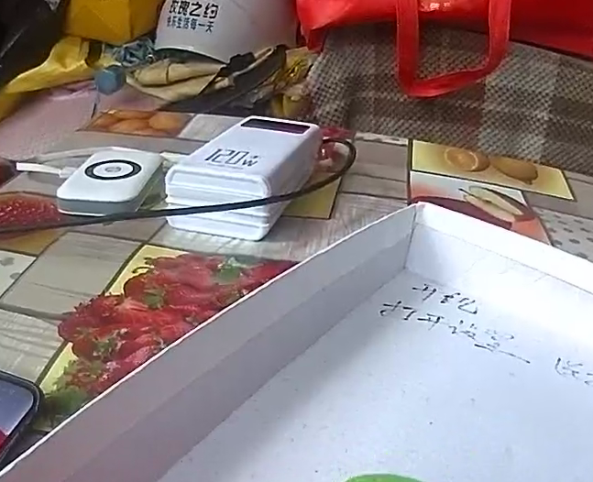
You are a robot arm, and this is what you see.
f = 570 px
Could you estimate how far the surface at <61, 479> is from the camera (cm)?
Close to 13.9 cm.
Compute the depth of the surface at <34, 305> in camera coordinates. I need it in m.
0.265 m.
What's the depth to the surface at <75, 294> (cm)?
About 27.7 cm.
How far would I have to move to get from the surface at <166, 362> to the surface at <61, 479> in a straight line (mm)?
50 mm or so.
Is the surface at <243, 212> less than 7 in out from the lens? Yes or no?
no
